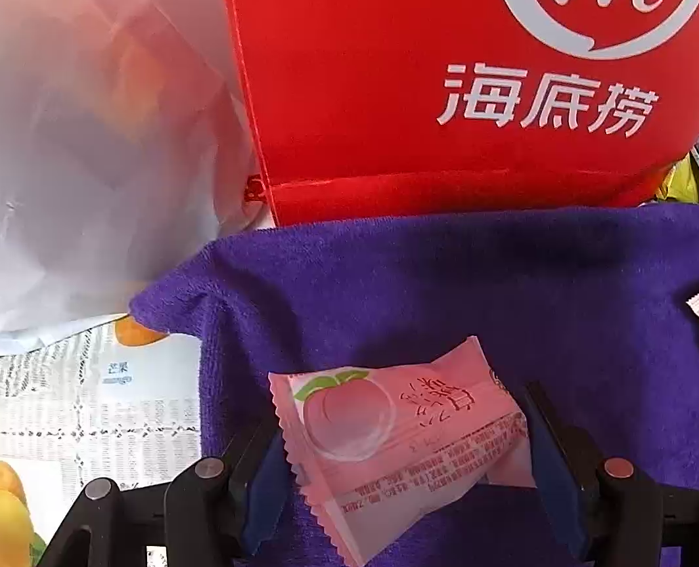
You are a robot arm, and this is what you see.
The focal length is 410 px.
Question: Which one is more distant from the lens: the spot at pixel 316,335 or the spot at pixel 425,455?
(1) the spot at pixel 425,455
(2) the spot at pixel 316,335
Answer: (2) the spot at pixel 316,335

Question: What's the depth of the spot at pixel 579,531 in this frame?
(1) 0.06 m
(2) 0.03 m
(3) 0.01 m
(4) 0.02 m
Answer: (1) 0.06 m

Question: Which has the larger depth value, the spot at pixel 285,82 or the spot at pixel 642,431?
(1) the spot at pixel 642,431
(2) the spot at pixel 285,82
Answer: (1) the spot at pixel 642,431

Question: Kindly provide the distance between the spot at pixel 425,455 and the spot at pixel 642,431.
(1) 0.07 m
(2) 0.13 m
Answer: (2) 0.13 m

Question: distance from camera to the spot at pixel 267,282?
(1) 0.29 m
(2) 0.55 m
(3) 1.01 m
(4) 0.16 m
Answer: (4) 0.16 m

